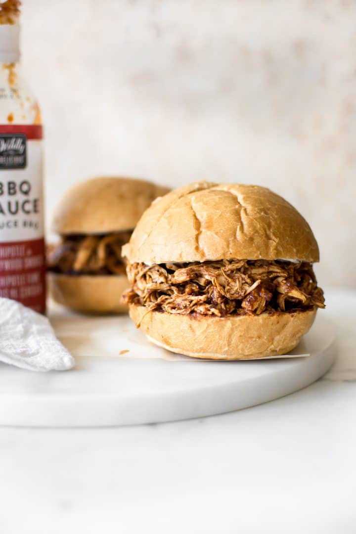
In terms of depth, which comes first from the camera: the top bun near (221, 226) or the point at (77, 42)? -> the top bun near (221, 226)
Checking: how far is the shredded chicken filling near (224, 287) from the bottom bun near (223, 333) (centimeters)? Round it. -> 3 centimeters
What is the depth value of the bottom bun near (223, 333) (centimeters)? Round it. -> 52 centimeters
Determine whether the sandwich in background near (96, 242) or the shredded chicken filling near (224, 287) is closer to the camera. -> the shredded chicken filling
The sandwich in foreground near (223, 273) — depth (centimeters)? Round it. -> 53 centimeters
i need the depth for the point at (119, 85)
I need it in centimeters. Round it. -> 84 centimeters
Tell me the distance between the camera and the point at (336, 98). I need it in centimeters. Round it. -> 78 centimeters
Determine whether the point at (32, 330) is located at a distance greater than 26 centimeters from the camera. -> yes
